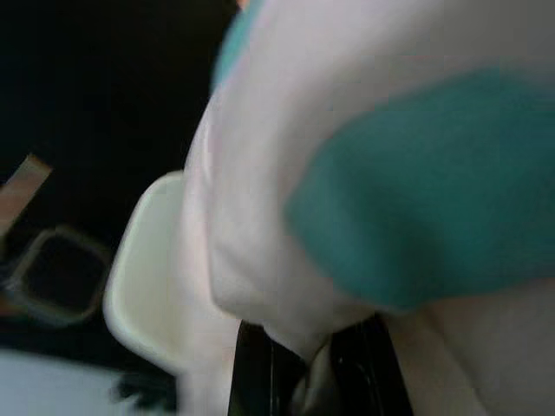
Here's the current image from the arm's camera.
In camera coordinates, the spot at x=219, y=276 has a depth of 67 mm.
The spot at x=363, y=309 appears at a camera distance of 66 mm.
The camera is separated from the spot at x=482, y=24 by 62 mm.
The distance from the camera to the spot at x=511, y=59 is 60 mm.
